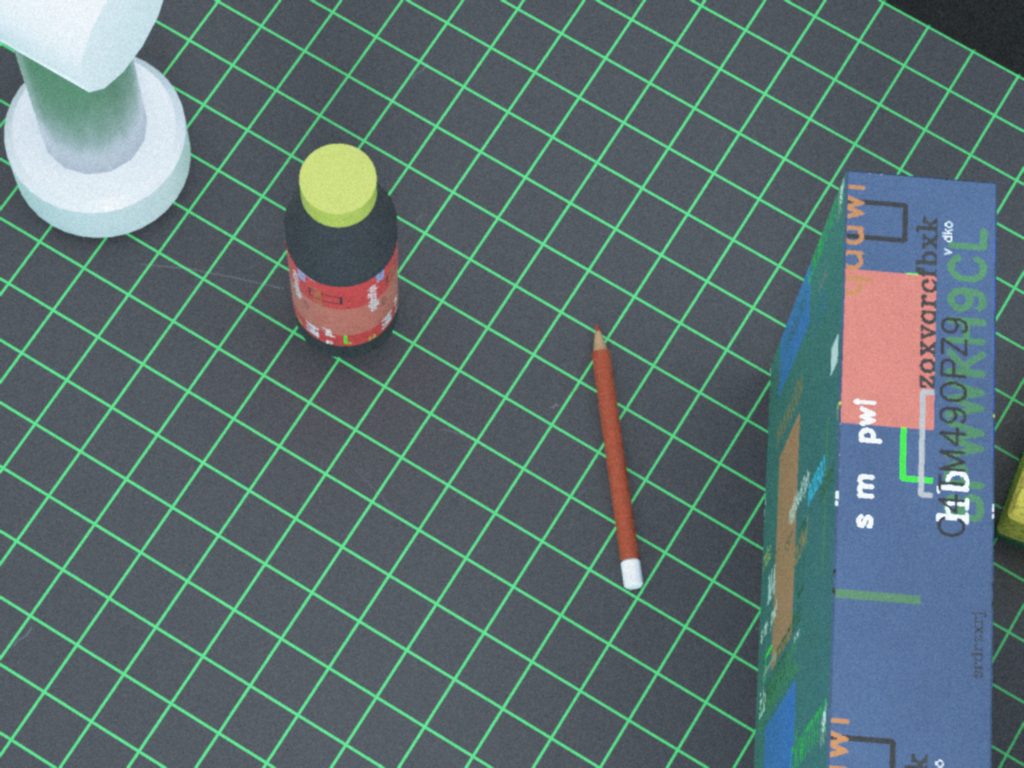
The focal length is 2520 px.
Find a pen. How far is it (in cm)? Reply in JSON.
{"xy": [616, 463], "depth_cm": 108.4}
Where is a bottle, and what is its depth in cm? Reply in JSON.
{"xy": [342, 253], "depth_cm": 100.4}
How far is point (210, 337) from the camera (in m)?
1.10
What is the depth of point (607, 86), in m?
1.15
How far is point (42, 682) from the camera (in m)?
1.05
